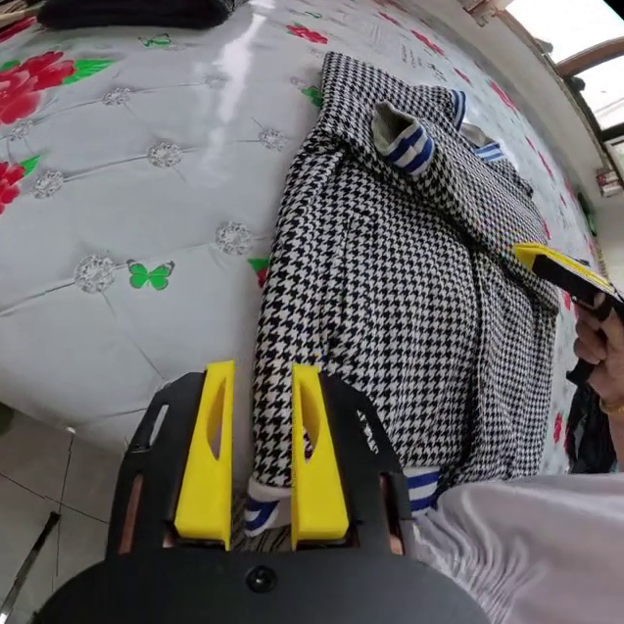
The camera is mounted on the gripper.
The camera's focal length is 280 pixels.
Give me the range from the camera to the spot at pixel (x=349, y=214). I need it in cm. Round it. I'd estimate 28cm.
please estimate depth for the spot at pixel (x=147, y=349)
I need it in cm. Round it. 19cm or so.
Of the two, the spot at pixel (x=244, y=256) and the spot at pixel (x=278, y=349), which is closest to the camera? The closer one is the spot at pixel (x=278, y=349).
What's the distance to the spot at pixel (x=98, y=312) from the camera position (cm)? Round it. It's 18cm away.
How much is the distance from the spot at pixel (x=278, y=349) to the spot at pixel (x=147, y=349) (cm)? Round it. About 10cm.
